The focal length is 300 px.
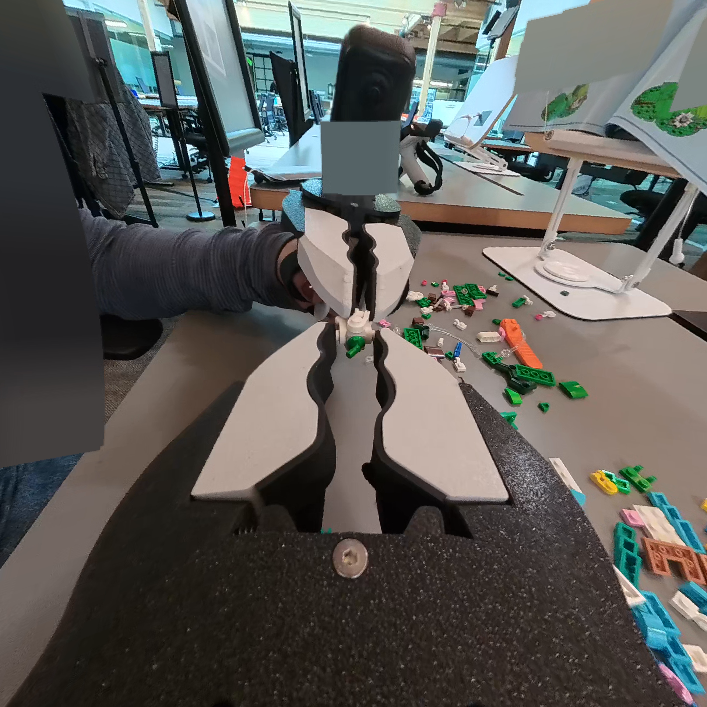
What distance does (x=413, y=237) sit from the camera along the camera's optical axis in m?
0.190

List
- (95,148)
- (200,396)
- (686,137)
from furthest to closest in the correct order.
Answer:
(95,148) → (686,137) → (200,396)

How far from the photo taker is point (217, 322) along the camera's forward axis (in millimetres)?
299

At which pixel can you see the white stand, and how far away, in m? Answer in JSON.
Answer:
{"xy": [573, 283], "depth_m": 0.417}

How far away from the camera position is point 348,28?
491.2 cm

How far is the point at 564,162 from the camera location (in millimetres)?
2242

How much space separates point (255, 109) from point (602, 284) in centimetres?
65.8

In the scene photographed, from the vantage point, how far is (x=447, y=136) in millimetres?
999

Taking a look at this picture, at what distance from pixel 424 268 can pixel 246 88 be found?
461 mm

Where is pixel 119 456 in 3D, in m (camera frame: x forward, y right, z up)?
(0.184, -0.145, -0.064)

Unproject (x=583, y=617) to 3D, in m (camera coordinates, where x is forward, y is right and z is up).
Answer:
(0.046, 0.036, -0.041)

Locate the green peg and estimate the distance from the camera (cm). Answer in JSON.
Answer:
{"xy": [354, 349], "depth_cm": 13.1}

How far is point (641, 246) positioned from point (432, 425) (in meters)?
2.348

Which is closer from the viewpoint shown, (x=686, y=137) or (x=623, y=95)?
(x=686, y=137)

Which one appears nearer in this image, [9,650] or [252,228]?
[9,650]

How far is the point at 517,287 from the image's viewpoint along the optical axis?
16.32 inches

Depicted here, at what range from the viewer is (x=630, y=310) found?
37.5 centimetres

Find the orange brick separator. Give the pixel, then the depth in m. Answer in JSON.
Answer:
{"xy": [520, 342], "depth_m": 0.298}

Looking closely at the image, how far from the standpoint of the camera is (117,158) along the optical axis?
1.666 meters

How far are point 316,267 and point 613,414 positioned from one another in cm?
26.7
